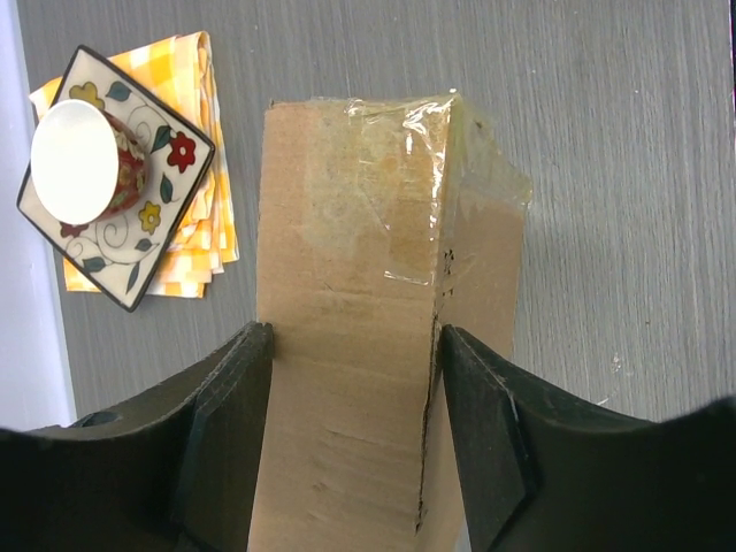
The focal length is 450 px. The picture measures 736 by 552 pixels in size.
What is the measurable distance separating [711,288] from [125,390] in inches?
23.41

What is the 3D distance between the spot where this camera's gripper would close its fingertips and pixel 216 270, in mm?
357

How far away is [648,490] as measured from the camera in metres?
0.046

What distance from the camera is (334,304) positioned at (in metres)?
0.135

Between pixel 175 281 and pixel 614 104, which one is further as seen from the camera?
pixel 175 281

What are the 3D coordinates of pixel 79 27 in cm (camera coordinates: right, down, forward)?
(-33.1, -28.7, 51.0)

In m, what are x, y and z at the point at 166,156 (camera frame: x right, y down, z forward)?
(-0.209, -0.125, 0.462)

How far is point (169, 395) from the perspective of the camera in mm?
86

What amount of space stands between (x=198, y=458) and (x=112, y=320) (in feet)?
1.764

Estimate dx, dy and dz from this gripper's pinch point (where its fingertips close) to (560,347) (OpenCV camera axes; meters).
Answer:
(0.157, 0.038, 0.212)

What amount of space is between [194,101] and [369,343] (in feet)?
1.308

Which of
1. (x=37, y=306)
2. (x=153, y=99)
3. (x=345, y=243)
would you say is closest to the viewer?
(x=345, y=243)

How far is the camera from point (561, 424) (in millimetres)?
64

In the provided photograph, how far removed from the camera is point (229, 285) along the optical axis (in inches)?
18.49

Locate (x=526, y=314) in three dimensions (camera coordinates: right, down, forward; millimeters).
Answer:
(128, 30, 369)

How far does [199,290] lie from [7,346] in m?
0.274

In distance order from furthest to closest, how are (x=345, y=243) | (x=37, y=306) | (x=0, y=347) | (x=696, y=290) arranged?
(x=37, y=306)
(x=0, y=347)
(x=696, y=290)
(x=345, y=243)

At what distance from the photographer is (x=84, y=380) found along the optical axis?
0.562 m

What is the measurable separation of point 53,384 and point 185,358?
8.85 inches

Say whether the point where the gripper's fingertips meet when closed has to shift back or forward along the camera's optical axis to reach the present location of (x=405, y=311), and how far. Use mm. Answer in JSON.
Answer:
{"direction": "back", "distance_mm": 21}

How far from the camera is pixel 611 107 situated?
0.333 metres

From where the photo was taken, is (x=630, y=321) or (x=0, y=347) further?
(x=0, y=347)

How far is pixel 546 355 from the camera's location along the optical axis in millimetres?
366

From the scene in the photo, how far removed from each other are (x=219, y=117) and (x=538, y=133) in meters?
0.306

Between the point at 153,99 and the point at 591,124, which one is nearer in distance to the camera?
the point at 591,124

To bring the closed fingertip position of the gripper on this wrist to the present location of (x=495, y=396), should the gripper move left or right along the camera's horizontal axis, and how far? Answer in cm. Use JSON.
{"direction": "right", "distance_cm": 2.8}

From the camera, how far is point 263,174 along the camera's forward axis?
0.141 meters
